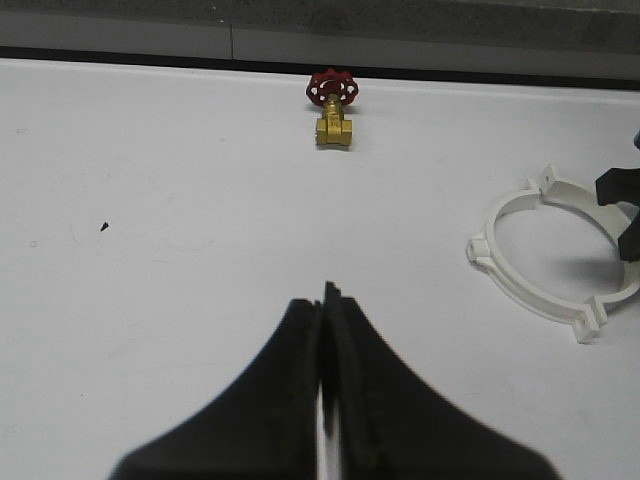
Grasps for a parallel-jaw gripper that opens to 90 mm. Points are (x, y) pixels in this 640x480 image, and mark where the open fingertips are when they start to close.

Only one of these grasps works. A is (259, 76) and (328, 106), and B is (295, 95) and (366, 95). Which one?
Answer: B

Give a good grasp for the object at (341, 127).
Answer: [[310, 114], [352, 113]]

